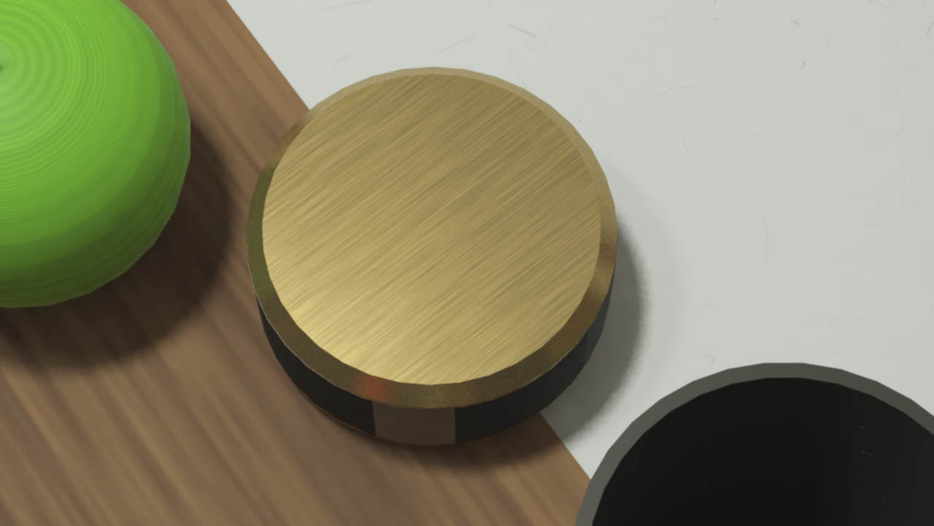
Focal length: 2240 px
Input: So is the point at (295, 288) further from the camera than 50 inches, would you say? True or false?
Output: False
Input: So is the can @ (432, 255) further from the camera than 40 inches, would you say? True or false?
Output: False
Input: So is the point at (422, 223) further from the camera than 50 inches, would you say? True or false?
Output: False
Input: So is the point at (123, 227) further from the camera than 10 inches, would you say? True or false?
Output: True
Input: So is the point at (579, 490) further from the camera than 40 inches, would you say? True or false?
Output: False
